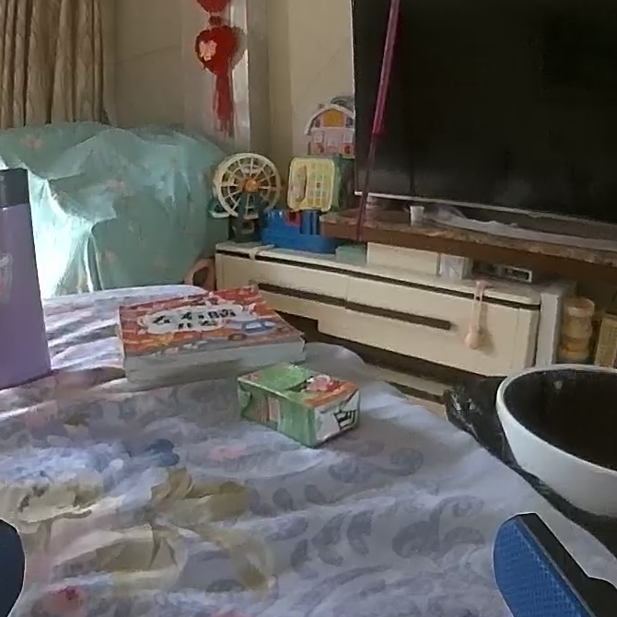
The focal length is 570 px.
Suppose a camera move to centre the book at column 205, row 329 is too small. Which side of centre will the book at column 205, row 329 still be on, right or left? left
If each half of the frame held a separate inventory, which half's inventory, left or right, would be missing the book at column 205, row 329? right
